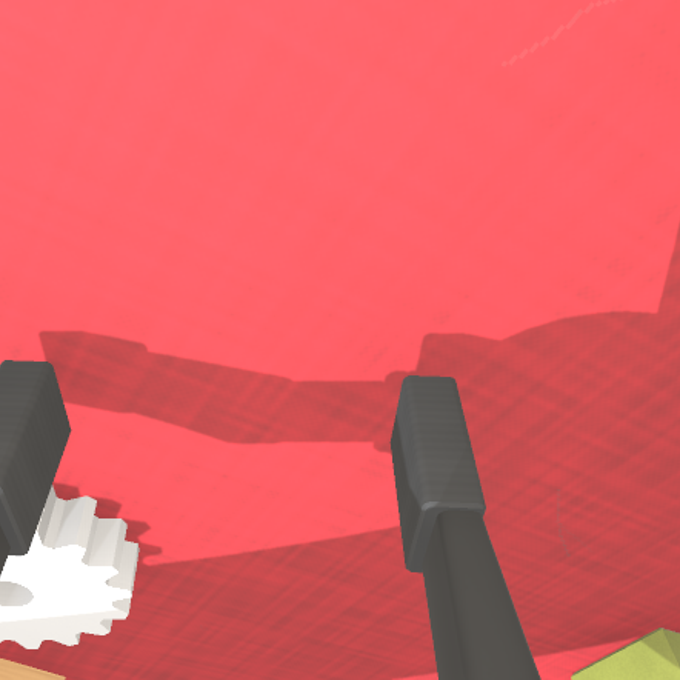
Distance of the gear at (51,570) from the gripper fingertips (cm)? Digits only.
6.8
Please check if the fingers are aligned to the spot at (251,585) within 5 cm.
no
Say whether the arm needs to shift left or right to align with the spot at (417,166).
right
